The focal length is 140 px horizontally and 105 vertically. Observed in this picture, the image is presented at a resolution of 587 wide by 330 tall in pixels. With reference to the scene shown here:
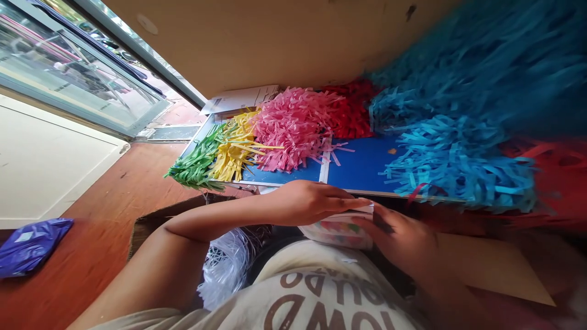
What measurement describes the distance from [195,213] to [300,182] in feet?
0.637

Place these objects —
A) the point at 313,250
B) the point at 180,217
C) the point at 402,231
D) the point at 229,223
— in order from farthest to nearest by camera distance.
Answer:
the point at 313,250 → the point at 180,217 → the point at 229,223 → the point at 402,231

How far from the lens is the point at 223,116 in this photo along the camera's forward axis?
674mm

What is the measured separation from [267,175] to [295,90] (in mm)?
377

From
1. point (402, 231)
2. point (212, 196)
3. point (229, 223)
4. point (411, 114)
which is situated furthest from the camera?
point (212, 196)

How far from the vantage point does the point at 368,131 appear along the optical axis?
0.442 m

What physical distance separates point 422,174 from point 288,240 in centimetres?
41.4

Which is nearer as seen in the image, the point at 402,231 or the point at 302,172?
the point at 402,231

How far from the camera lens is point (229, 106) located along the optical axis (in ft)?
2.152

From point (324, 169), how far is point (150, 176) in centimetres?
165.9

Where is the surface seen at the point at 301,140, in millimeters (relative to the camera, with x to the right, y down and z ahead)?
(14, -104, 458)

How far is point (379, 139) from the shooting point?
431 mm

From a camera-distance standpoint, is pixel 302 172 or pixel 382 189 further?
pixel 302 172

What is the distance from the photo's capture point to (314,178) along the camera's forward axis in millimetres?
414

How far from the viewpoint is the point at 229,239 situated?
47.5 centimetres

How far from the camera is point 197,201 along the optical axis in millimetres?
575

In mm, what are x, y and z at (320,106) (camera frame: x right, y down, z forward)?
(77, -252, 472)

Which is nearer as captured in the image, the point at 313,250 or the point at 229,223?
the point at 229,223

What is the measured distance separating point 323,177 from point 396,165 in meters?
0.189

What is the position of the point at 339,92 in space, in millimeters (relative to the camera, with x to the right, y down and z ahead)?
(158, -362, 541)

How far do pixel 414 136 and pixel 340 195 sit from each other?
343 millimetres

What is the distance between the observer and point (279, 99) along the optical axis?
492mm

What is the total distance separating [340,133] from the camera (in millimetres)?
472
